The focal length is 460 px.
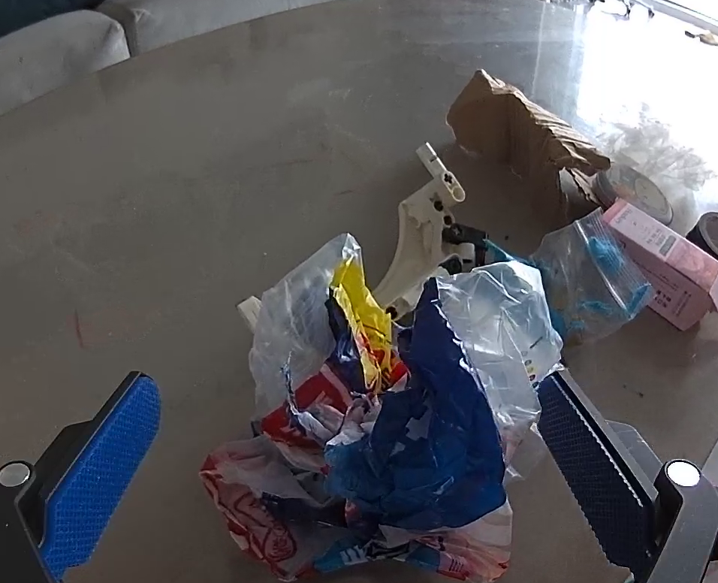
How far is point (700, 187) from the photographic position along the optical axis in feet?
0.895

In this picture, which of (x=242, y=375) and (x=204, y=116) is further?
(x=204, y=116)

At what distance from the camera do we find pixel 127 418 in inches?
3.59

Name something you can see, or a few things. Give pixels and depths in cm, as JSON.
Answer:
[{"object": "round table", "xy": [41, 216], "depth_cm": 27.7}]

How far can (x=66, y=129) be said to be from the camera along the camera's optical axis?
1.235 feet

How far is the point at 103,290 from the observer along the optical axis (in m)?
0.226

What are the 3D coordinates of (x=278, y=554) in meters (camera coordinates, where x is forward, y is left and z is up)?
(0.121, 0.023, -0.078)

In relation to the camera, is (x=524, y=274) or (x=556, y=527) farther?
(x=556, y=527)

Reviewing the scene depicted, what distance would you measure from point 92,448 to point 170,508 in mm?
90

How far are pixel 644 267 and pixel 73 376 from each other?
28.0cm

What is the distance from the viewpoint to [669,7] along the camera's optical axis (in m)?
2.486

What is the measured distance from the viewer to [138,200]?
11.08 inches

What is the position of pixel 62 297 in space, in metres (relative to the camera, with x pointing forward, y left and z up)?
(0.223, 0.166, -0.007)

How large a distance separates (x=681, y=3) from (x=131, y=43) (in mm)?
3886

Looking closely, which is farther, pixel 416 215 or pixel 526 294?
pixel 416 215

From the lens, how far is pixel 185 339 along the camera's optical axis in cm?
20.3

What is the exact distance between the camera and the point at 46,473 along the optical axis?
0.067 m

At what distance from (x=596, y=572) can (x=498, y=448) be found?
9.5 cm
